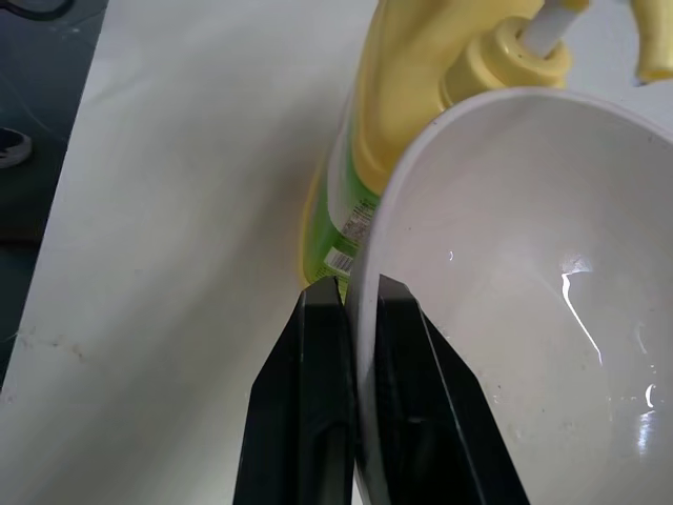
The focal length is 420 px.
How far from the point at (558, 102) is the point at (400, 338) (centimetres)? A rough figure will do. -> The distance is about 8 centimetres.
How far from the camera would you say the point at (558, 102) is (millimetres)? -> The depth is 106 millimetres.
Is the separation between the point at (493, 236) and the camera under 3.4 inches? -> nope
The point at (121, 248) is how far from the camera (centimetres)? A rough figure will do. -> 22 centimetres, roughly.
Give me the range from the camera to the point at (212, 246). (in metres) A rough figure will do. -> Roughly 0.23 metres from the viewpoint.
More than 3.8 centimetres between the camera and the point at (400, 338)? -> yep
